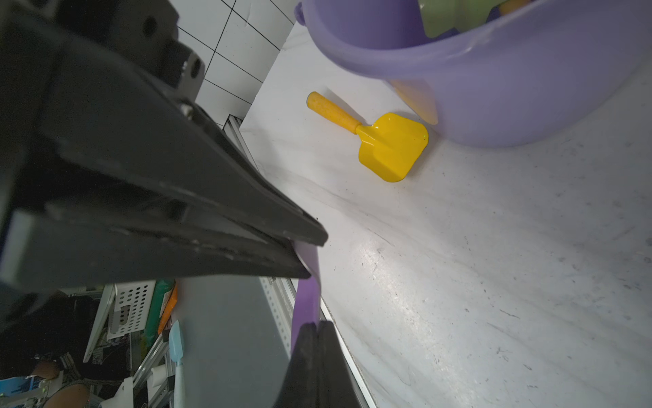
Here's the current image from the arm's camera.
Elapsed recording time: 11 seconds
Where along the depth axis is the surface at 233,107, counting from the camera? around 58.5cm
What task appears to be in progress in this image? Handling or tidying toys
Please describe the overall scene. A dark gripper extends from the left, grasping a thin purple item above a pale, marbled surface. A yellow toy shovel lies beside a purple bucket that contains several colourful items. Beyond the edge of the surface, assorted objects are visible in a darker area, along with white tiles.
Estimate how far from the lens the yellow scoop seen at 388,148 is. around 28.1cm
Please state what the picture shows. A dark gripper holds a thin purple item near a yellow toy shovel and a purple bucket on a pale, marbled surface.
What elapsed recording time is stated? 11 seconds
